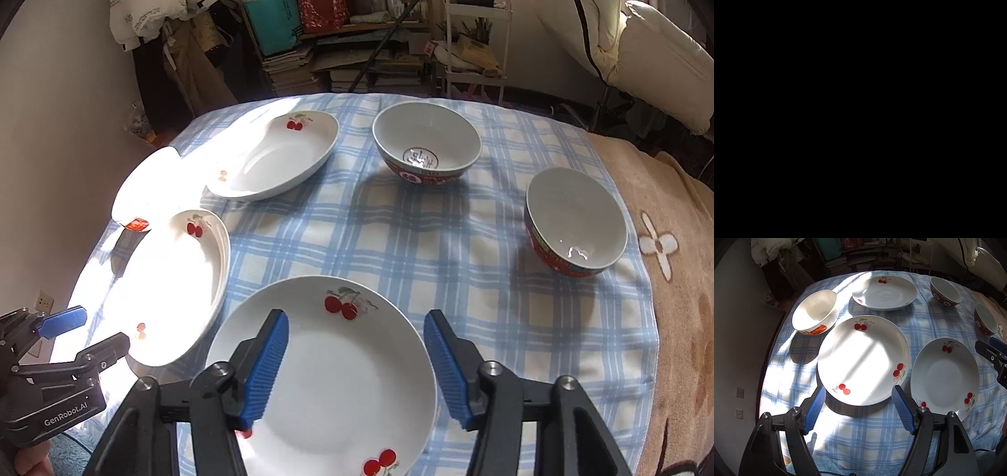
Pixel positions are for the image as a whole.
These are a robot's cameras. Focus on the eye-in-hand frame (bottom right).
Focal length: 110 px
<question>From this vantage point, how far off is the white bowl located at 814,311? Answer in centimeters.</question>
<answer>30.3 centimeters</answer>
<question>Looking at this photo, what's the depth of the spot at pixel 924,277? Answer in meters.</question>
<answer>0.310 meters</answer>
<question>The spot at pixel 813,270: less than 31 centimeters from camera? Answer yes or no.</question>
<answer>no</answer>
